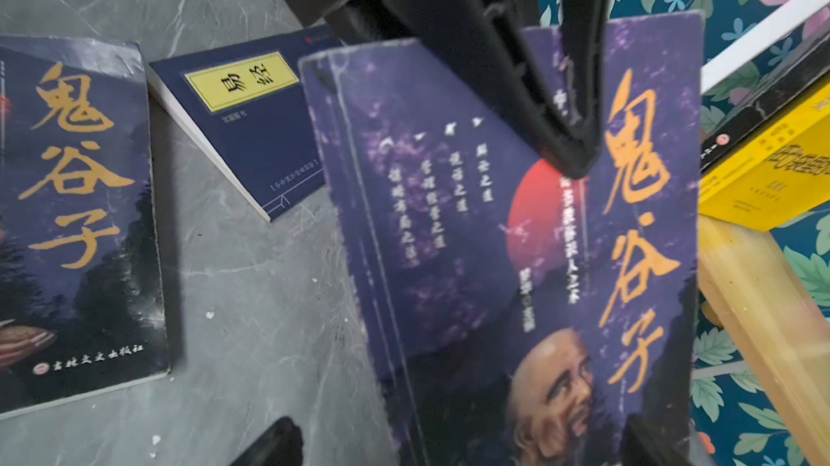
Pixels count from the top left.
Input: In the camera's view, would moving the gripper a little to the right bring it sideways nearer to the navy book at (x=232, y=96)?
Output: No.
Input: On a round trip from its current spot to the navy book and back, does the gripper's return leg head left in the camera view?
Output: No.
